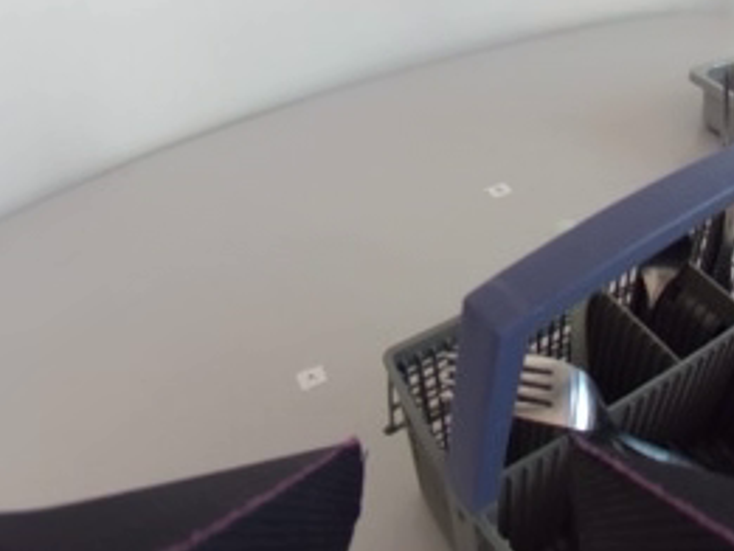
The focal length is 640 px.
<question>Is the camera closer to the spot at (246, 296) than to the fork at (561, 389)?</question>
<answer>no</answer>
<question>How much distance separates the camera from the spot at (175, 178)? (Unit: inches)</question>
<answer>24.4 inches.</answer>
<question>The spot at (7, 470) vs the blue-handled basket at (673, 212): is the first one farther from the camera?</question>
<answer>yes</answer>
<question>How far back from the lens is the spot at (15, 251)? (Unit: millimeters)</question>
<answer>Somewhere near 579 millimeters.</answer>
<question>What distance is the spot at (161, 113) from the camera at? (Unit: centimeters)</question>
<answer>Approximately 66.0 centimeters.</answer>
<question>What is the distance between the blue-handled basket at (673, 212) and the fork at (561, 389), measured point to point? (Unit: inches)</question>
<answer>It comes to 3.4 inches.</answer>
